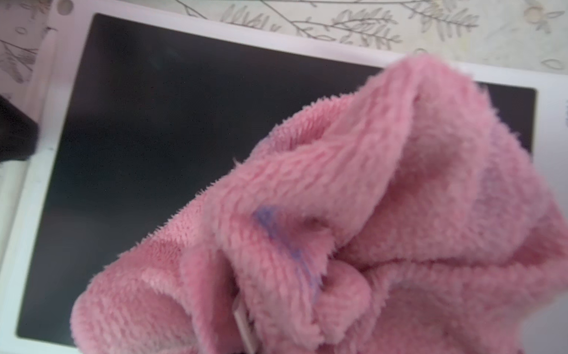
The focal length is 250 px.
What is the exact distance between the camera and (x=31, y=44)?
12.7 centimetres

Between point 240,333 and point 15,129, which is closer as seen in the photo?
point 240,333

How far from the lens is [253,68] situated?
0.14 meters

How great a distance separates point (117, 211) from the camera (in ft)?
0.38

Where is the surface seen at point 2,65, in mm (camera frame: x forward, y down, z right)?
(123, -56, -153)

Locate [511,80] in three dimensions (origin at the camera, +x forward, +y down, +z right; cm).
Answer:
(14.7, -4.8, 12.1)

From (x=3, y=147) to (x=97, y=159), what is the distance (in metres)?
0.03

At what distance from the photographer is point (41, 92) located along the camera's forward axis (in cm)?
12.2

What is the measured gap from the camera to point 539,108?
0.478 feet

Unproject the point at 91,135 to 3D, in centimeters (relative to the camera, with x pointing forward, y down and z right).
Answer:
(12.0, -2.0, -9.9)

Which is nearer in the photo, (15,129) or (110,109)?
(15,129)

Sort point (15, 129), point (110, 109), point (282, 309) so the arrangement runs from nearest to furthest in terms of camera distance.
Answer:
point (282, 309), point (15, 129), point (110, 109)

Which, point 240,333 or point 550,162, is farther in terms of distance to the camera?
point 550,162

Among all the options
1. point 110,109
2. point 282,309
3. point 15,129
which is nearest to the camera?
point 282,309

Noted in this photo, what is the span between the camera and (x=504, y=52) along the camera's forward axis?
15.0cm

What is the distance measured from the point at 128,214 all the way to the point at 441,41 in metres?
0.19

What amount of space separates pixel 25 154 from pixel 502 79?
0.25 meters

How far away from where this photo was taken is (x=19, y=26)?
128 millimetres

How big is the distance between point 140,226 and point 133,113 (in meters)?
0.06

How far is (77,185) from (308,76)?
0.13 m

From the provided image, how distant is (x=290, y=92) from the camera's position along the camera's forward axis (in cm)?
13.4

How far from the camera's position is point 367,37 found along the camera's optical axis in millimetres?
145

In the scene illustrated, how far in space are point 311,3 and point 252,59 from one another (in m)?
0.05
